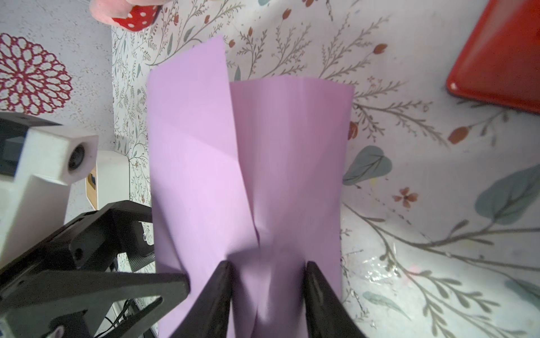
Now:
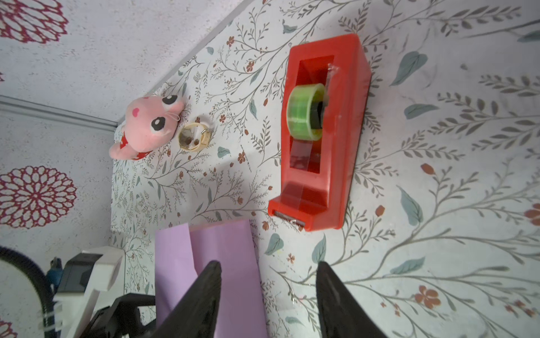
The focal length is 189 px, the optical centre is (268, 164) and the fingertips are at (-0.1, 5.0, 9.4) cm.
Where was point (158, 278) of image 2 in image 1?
[153, 185]
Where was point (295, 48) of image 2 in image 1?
out of view
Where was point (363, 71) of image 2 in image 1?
out of view
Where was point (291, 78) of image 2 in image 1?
out of view
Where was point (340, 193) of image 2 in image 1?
out of view
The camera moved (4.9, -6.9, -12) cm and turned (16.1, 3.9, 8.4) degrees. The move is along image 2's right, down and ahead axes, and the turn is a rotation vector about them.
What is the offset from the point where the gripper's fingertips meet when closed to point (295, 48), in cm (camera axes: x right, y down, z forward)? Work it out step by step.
Match in image 1: out of view, so can't triangulate
Estimated depth ≈ 16.6 cm
Right of the camera ≈ 2.3 cm
Down from the camera ≈ -9.6 cm
From the fingertips = (right, down, depth) − fingertips = (2.3, -9.6, 16.6) − (-0.1, 5.0, 9.4) = (2.4, -14.6, 7.2) cm
Is that point where the fingertips would close? no
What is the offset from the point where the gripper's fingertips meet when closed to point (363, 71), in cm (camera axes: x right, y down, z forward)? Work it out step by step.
Match in image 1: out of view, so can't triangulate
Estimated depth ≈ 16.2 cm
Right of the camera ≈ 8.2 cm
Down from the camera ≈ -7.4 cm
From the fingertips = (right, down, depth) − fingertips = (8.2, -7.4, 16.2) − (-0.1, 5.0, 9.4) = (8.3, -12.4, 6.8) cm
Is that point where the fingertips would close? no
